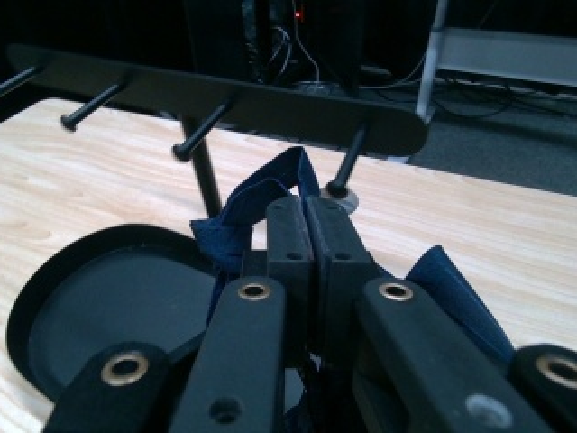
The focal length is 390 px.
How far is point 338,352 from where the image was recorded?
0.082 metres

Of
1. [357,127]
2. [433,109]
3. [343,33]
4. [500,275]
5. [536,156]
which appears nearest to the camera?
[357,127]

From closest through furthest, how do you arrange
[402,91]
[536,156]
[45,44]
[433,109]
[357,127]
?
1. [357,127]
2. [45,44]
3. [536,156]
4. [433,109]
5. [402,91]

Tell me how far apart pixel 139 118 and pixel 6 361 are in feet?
1.221

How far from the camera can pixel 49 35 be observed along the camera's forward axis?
1222mm

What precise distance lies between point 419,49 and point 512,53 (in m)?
0.467

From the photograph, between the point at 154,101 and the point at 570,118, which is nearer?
the point at 154,101

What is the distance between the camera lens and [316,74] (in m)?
1.862

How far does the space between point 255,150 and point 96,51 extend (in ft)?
4.001

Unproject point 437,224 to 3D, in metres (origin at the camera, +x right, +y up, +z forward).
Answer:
(0.136, -0.007, 0.367)

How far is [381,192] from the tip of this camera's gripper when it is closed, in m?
0.308

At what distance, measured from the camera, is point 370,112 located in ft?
0.524

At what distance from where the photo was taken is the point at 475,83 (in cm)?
175.8

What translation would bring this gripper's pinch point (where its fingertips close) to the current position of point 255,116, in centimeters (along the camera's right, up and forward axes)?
(-1.9, 5.4, 7.2)

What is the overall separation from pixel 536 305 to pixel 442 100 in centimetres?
159.9

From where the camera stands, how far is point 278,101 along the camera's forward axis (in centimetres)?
17.3

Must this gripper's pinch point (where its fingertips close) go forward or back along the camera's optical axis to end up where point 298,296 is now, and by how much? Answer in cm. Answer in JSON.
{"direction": "back", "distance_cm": 3.2}

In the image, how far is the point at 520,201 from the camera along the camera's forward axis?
0.381 meters

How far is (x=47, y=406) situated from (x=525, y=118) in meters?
1.787

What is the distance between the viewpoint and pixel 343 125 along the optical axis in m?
0.169

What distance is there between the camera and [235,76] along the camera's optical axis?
160.1cm

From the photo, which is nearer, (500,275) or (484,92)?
(500,275)

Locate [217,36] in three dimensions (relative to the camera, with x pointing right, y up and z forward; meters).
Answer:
(-0.276, 0.691, 1.493)

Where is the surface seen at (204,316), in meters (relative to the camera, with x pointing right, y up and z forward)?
(-0.067, -0.080, 0.309)

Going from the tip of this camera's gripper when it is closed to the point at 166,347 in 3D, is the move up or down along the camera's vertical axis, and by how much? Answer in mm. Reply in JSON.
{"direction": "down", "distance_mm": 93}

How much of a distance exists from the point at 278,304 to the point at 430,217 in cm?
33.5
